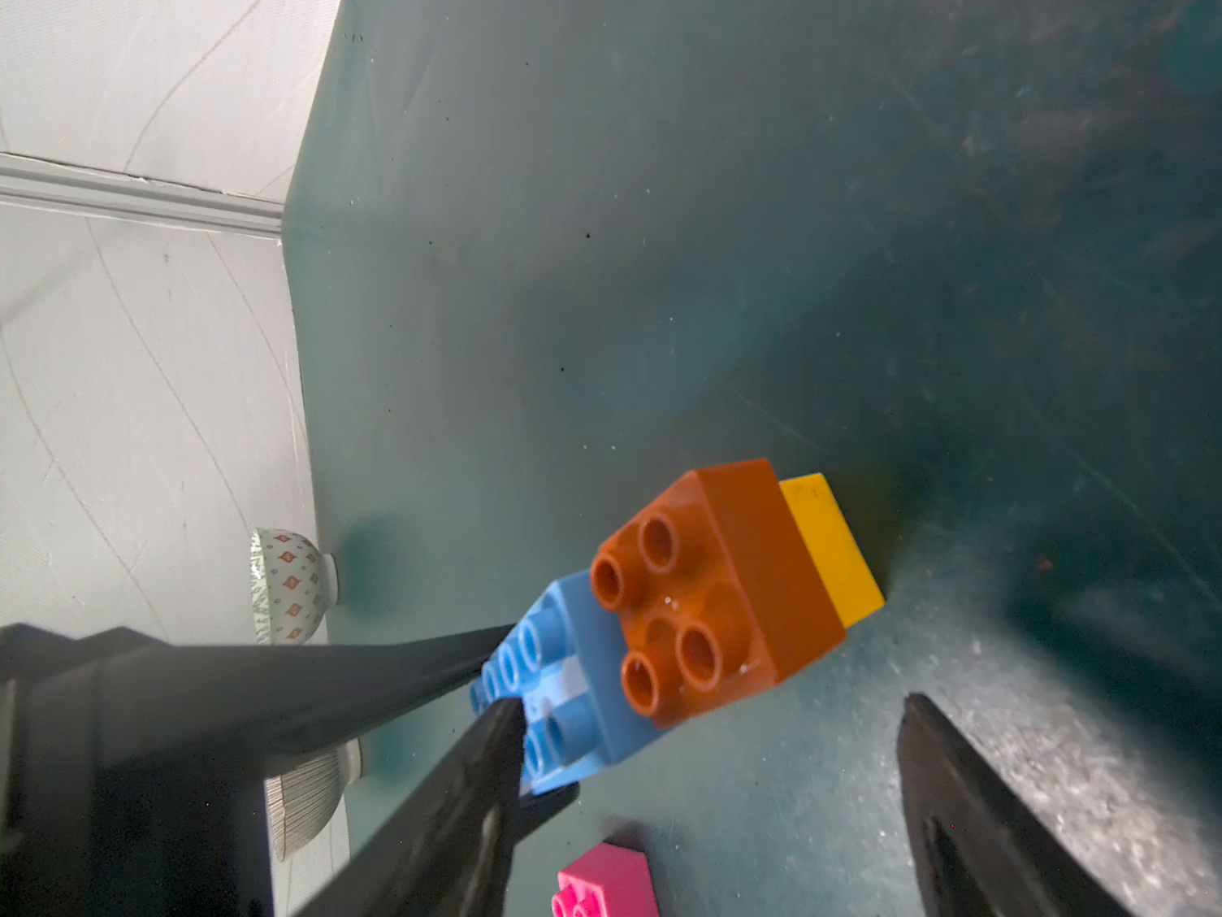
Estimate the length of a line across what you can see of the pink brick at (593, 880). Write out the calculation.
True size ≈ 3.3 cm
Edge pixels: (558, 880), (651, 880)
Apparent size = 651 − 558 = 93 px
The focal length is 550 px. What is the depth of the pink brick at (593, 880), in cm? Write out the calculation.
Distance = focal length × true size ÷ apparent size = 550 × 3.3 ÷ 93 = 19.5 cm
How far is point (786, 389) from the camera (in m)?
0.14
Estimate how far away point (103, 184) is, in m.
0.61
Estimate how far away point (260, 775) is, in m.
0.10
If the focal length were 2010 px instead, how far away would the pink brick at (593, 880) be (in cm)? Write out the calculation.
Distance = focal length × true size ÷ apparent size = 2010 × 3.3 ÷ 93 = 71.3 cm
